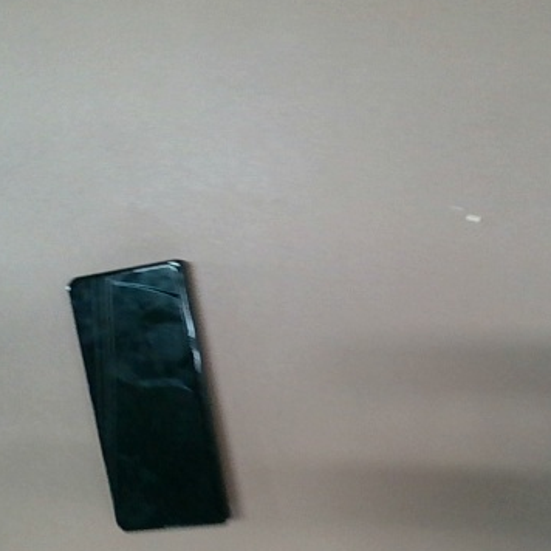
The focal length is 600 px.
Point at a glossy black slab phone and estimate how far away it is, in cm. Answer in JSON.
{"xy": [136, 325], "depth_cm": 35.1}
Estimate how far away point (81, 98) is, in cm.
33.5
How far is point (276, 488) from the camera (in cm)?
36.1
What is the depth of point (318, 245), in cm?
33.1
